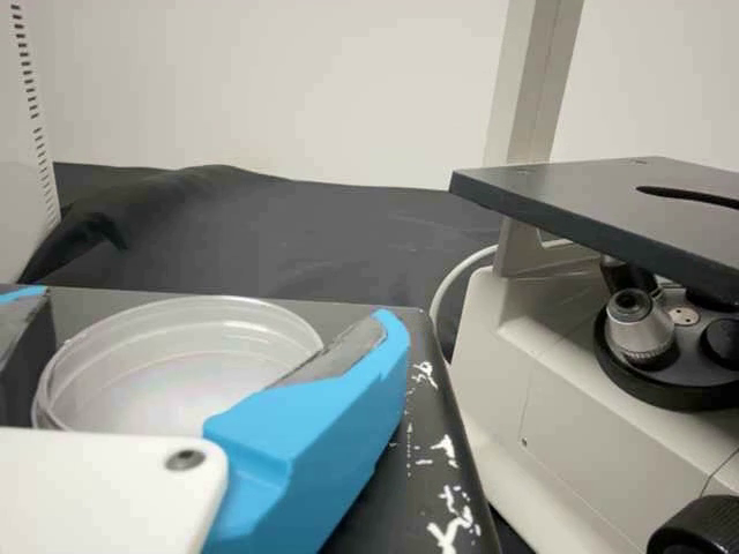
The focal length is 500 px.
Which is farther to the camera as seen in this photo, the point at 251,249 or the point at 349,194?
the point at 349,194

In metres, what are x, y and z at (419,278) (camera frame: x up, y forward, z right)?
(-0.003, 0.581, 0.057)

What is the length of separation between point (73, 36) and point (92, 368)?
1106 millimetres

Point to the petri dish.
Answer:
(172, 369)

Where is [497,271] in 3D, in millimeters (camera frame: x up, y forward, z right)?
(2, 291, 73)

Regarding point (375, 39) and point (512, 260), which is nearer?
point (512, 260)

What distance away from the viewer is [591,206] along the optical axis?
21.1cm

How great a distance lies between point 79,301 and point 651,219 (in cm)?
24.4

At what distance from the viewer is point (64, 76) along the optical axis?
105.0cm

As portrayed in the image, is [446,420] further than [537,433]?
No

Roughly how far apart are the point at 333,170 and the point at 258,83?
22.8 centimetres

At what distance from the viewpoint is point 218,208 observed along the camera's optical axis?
2.682 ft

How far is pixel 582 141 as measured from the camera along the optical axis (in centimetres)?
101.2

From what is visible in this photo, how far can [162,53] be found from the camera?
1.021m

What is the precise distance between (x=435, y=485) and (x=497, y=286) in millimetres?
164

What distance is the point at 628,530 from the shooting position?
237 mm

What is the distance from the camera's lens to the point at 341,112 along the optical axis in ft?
3.422

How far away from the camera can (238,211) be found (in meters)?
0.813
